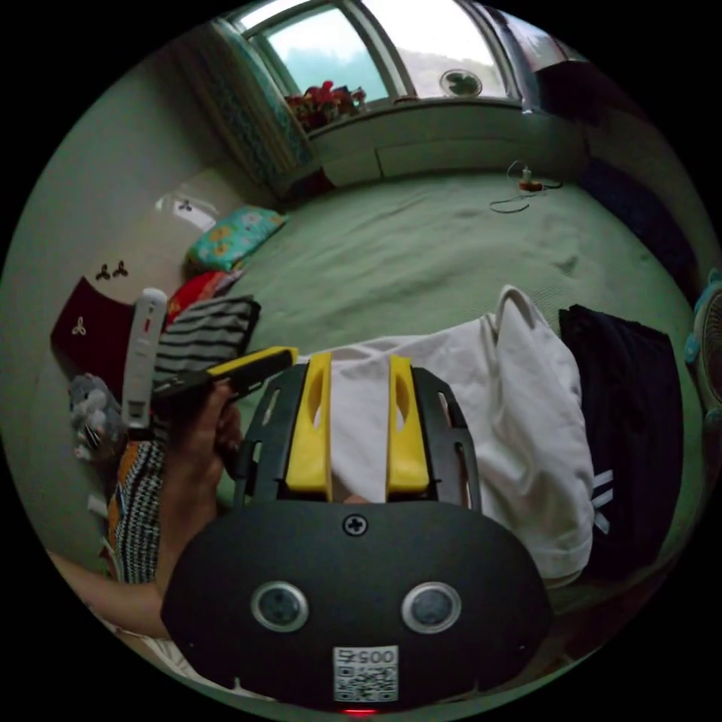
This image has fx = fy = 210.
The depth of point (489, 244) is 45.5 centimetres.
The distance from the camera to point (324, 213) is 100.0 centimetres.
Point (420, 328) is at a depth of 38.7 centimetres.
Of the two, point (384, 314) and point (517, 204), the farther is point (517, 204).
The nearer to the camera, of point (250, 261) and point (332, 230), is point (332, 230).
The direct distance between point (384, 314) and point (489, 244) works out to 36.7 centimetres.
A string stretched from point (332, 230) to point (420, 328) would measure 69.6 centimetres.
